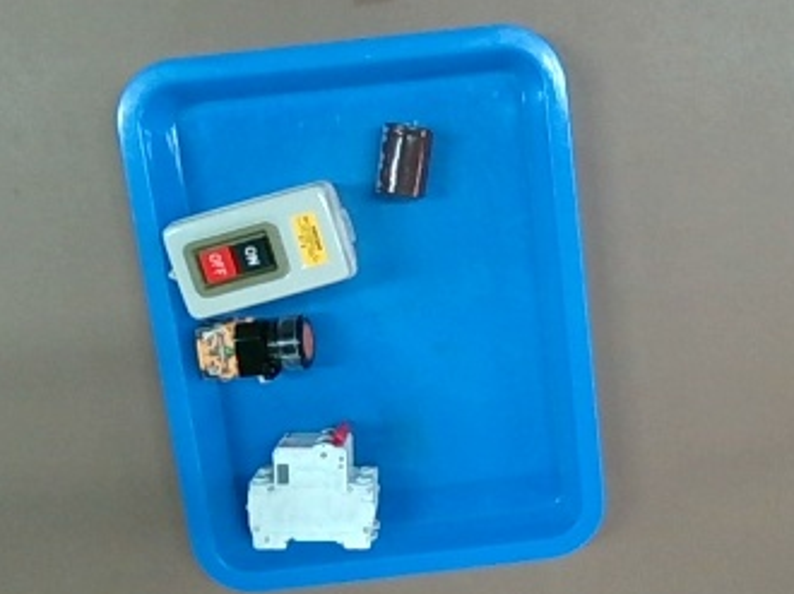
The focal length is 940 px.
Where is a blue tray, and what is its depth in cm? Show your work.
Pixel: (455, 345)
Edges: (335, 45), (394, 575)
Size in pixels = sqrt((394 - 335)**2 + (575 - 45)**2) = 533 px
Actual size ~ 32.8 cm
Distance from the camera = focal length * actual size / size in pixels = 940 * 32.8 / 533 = 57.8 cm
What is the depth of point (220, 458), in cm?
59.4
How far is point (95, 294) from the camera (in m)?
0.58
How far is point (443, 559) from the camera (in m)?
0.60
